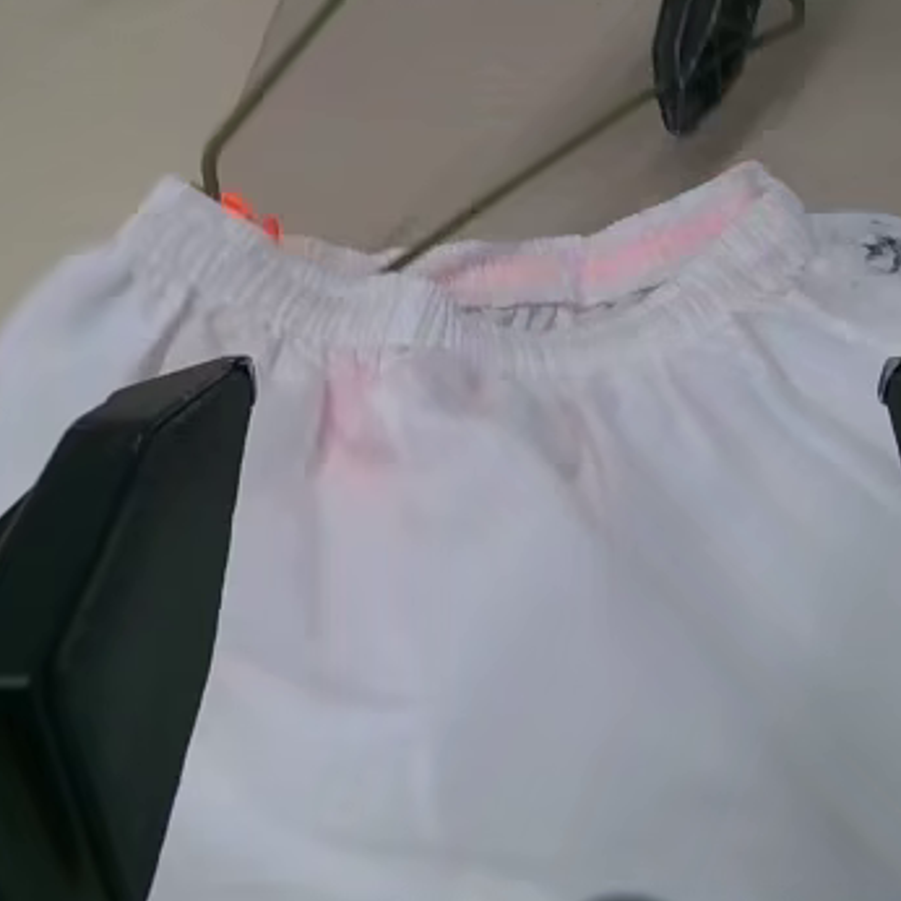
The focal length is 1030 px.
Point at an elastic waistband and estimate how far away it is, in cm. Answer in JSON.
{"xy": [660, 274], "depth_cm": 33.3}
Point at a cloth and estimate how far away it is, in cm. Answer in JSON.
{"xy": [584, 631], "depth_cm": 24.8}
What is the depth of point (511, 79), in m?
0.466
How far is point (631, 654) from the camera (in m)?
0.242
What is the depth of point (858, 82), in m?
0.394
